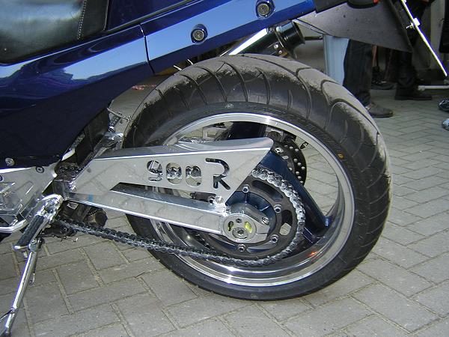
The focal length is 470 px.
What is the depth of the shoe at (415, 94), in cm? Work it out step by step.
Edge pixels: (394, 95), (431, 95)
Physical size parallel to the image plane ≈ 30.7 cm
Size in the image = 431 - 394 = 37 px
Depth = focal length · physical size / size in the image = 470 · 30.7 / 37 = 390.0 cm
